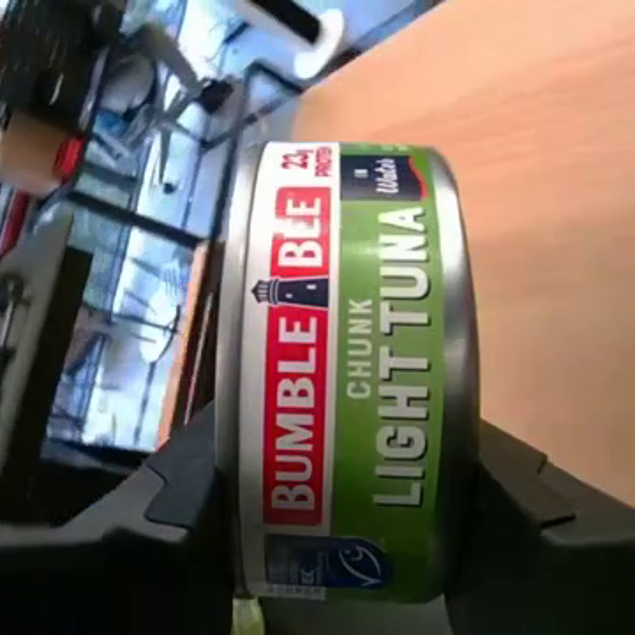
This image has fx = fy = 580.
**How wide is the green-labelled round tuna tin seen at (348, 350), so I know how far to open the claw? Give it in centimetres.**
3.4 centimetres

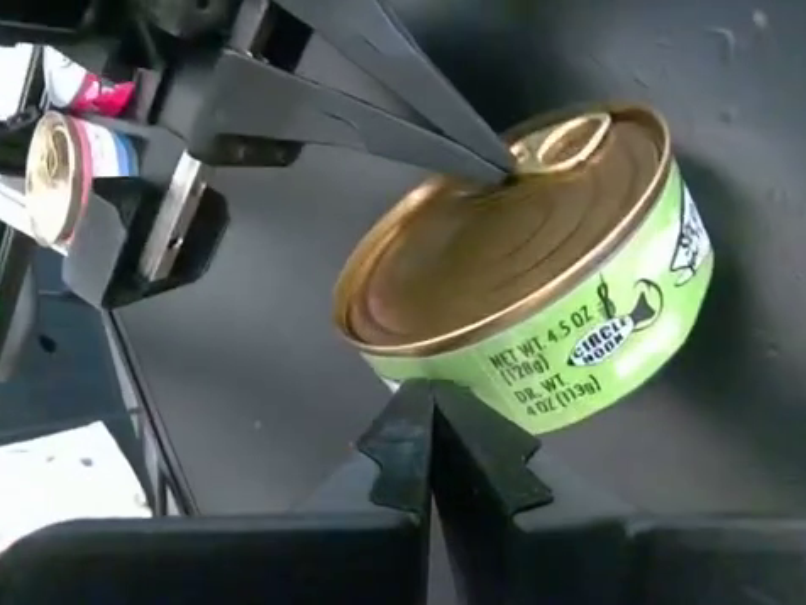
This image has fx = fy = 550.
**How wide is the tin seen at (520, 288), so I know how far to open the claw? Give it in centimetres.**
7.8 centimetres

